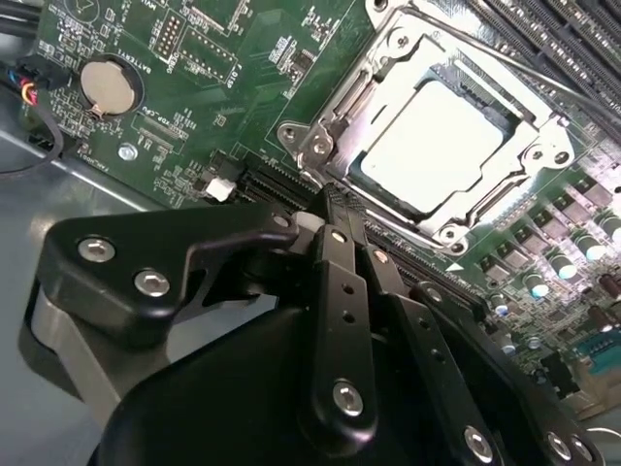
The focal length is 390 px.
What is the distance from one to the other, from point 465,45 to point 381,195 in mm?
63

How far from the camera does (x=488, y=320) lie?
19.1 cm

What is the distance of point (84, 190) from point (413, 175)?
136 mm

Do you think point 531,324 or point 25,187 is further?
point 531,324

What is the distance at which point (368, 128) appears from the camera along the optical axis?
144mm

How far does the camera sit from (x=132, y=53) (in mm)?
141

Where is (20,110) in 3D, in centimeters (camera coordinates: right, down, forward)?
(-11.8, -5.0, 15.6)

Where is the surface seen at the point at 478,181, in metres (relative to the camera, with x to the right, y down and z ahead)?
(0.068, -0.020, 0.154)

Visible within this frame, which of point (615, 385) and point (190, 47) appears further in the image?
point (615, 385)

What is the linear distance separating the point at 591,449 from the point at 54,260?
0.112 m

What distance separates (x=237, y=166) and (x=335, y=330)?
0.291ft

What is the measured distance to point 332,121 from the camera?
14.5 cm

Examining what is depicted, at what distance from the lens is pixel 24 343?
0.077 m

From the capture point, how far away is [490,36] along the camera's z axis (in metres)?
0.129

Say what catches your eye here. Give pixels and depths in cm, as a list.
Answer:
- cpu cover (388, 68): 13.3 cm

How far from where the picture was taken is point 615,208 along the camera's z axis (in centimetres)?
16.4

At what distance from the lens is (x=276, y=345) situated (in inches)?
2.99

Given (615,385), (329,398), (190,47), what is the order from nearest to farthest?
(329,398) → (190,47) → (615,385)
